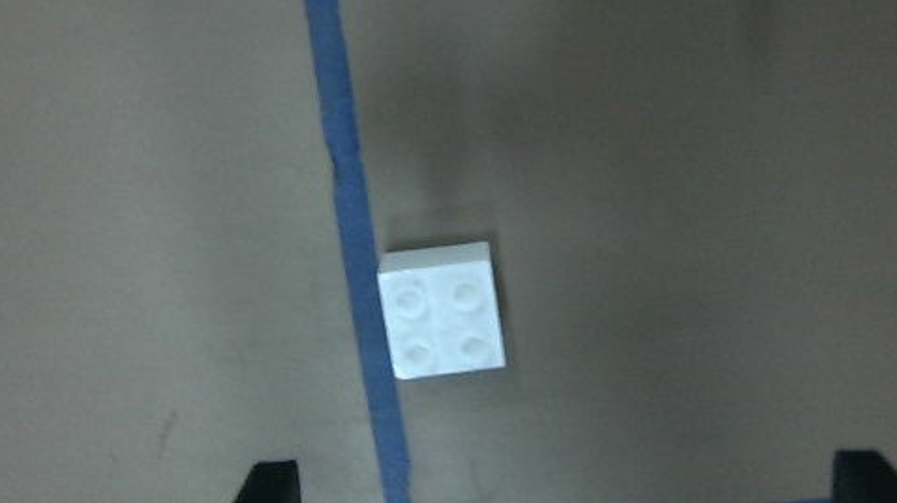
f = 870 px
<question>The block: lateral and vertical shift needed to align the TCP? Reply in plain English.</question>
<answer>Shift 2.6 cm left and 0.6 cm up.</answer>
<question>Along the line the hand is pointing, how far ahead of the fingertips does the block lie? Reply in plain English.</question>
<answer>8.5 cm more.</answer>
